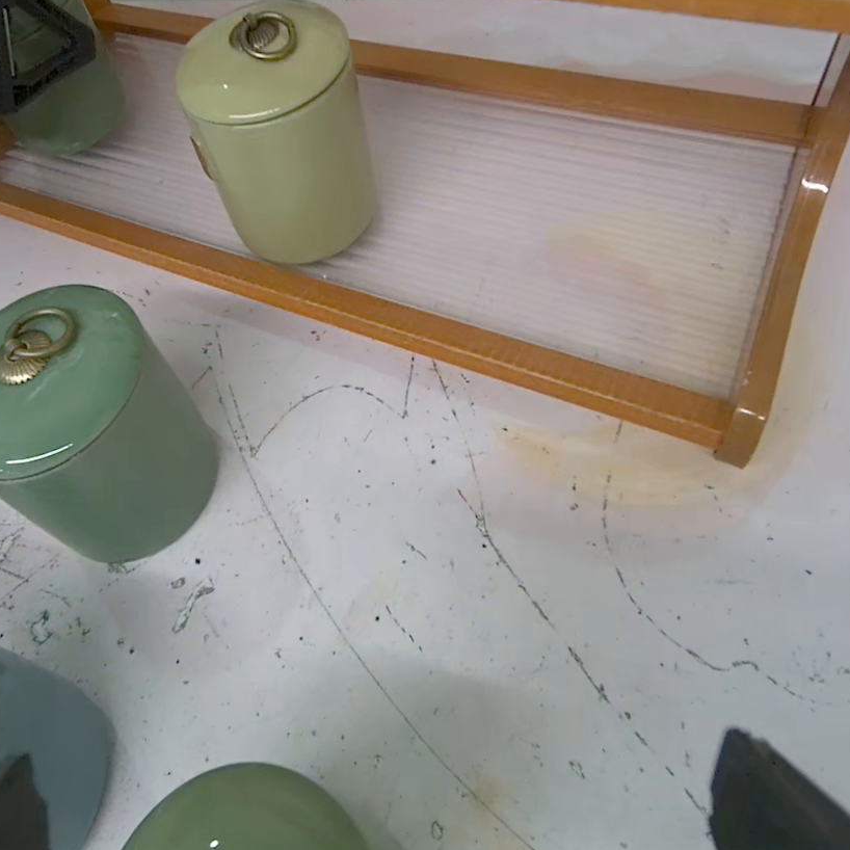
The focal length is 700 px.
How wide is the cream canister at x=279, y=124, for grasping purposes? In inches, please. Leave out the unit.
3.0
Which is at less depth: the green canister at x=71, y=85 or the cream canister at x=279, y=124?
cream canister
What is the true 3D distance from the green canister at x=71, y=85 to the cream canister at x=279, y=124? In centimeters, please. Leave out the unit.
19.3
